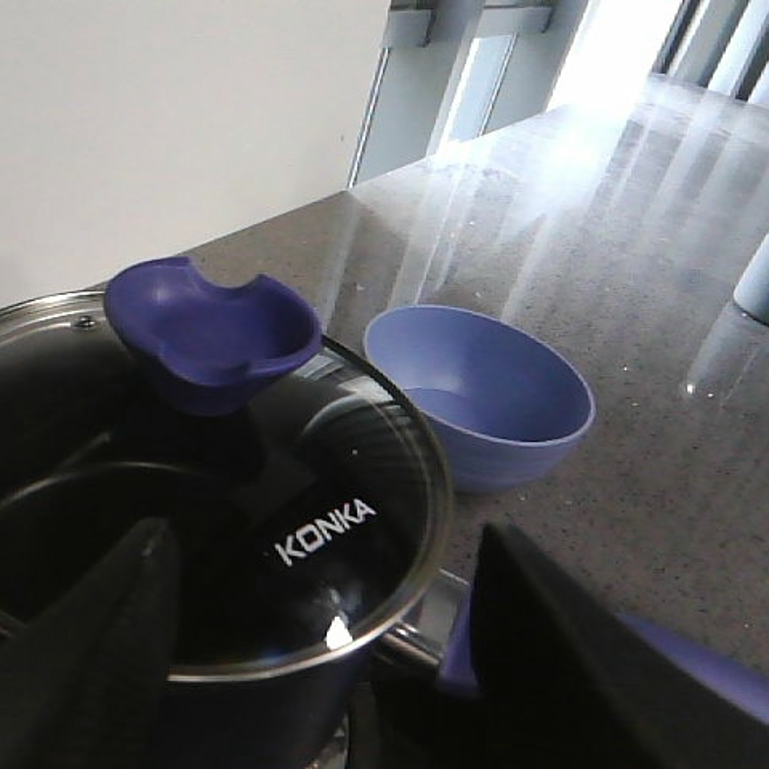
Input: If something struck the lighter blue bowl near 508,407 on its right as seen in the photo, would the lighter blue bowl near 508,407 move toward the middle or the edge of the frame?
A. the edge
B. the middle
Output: B.
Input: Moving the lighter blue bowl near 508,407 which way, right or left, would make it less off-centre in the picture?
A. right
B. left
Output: B.
